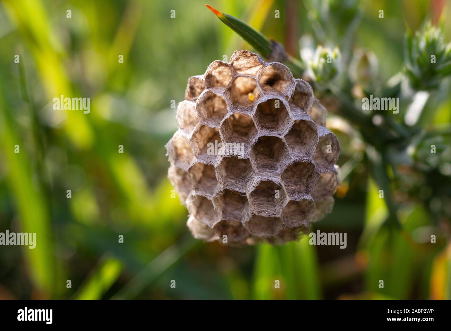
Q1. How far is the green leaf with orange tip at <259, 41> away from the hexagonal cell at <238, 133>, in centimetres? Leave out the unit.
A1. 1.3

Q2. Depth of the hexagonal cell at <238, 133> from the viewer, in centimetres? Leave out the unit.
A2. 7.6

Q3. Camera distance of the green leaf with orange tip at <259, 41>, in centimetres? Leave out the unit.
A3. 7.0

Q4. I'd like the distance from the camera to the paper wasp nest at <252, 153>. (in centimetres) Leave out the unit.
A4. 7.4

Q5. Judging from the image, how far is pixel <328, 33> from pixel <28, 212>, in centimetres? Leave out the unit.
A5. 7.1

Q6. So how far away from us is pixel <328, 33> in this picture, in centimetres? Leave out the unit.
A6. 8.6

